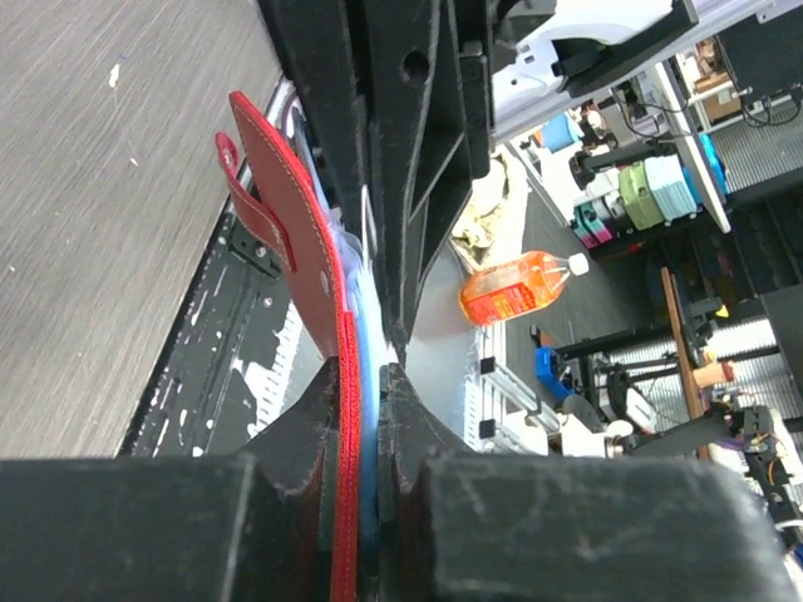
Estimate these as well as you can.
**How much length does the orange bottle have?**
about 203 mm

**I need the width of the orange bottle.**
about 85 mm

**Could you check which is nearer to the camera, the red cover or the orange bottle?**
the red cover

